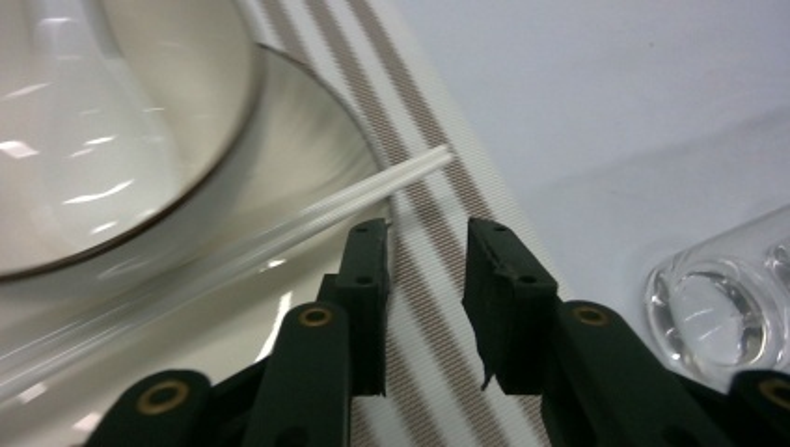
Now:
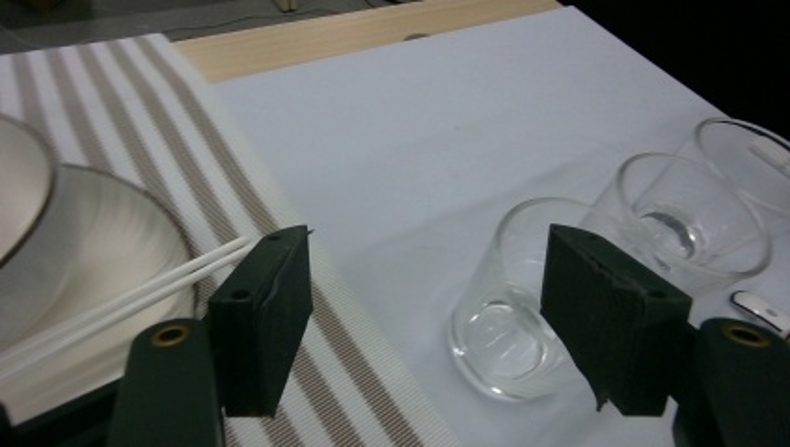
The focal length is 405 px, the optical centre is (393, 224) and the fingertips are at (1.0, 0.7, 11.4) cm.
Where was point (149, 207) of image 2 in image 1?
[324, 103]
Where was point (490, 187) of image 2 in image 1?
[693, 126]
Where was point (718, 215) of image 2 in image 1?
out of view
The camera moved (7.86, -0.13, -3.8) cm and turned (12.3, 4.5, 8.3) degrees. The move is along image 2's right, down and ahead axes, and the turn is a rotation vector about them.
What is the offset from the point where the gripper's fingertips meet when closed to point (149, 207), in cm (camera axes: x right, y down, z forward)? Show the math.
In image 1: (324, 103)
Lens distortion: small
Without the rotation = (324, 103) rotated by (-12.3, -4.5, -8.3) degrees = (284, 205)
Shift in x = 284 - 149 = 135 px
Pixels from centre = 284 - 393 = -109 px
Depth = (focal length × move right - pixels from centre × move ahead) / shift = (405 × 7.86 - (-109) × (-3.8)) / 135 = (3183.3 - 414.2) / 135 = 2769.1 / 135 = 20.5 cm
Right of the camera ≈ -12.5 cm
Down from the camera ≈ -0.8 cm
From the fingertips = (right, down, depth) - fingertips = (-12.5, -0.8, 20.5) - (1.0, 0.7, 11.4) = (-13.5, -1.5, 9.1) cm
If I closed now, would that point be between the fingertips? no
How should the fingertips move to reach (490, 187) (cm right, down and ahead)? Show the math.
In image 1: (693, 126)
Lens distortion: small
Without the rotation = (693, 126) rotated by (-12.3, -4.5, -8.3) degrees = (627, 181)
Shift in x = 627 - 490 = 137 px
Pixels from centre = 627 - 393 = 234 px
Depth = (focal length × move right - pixels from centre × move ahead) / shift = (405 × 7.86 - 234 × (-3.8)) / 137 = (3183.3 - (-889.2)) / 137 = 4072.5 / 137 = 29.7 cm
Right of the camera = (x - centre x) × depth / focal length = (490 - 393) × 29.7 / 405 = 7.1 cm
Down from the camera = (y - centre y) × depth / focal length = (187 - 224) × 29.7 / 405 = -2.7 cm
From the fingertips = (right, down, depth) - fingertips = (7.1, -2.7, 29.7) - (1.0, 0.7, 11.4) = (6.1, -3.4, 18.3) cm
If I closed now, would that point be between the fingertips? no
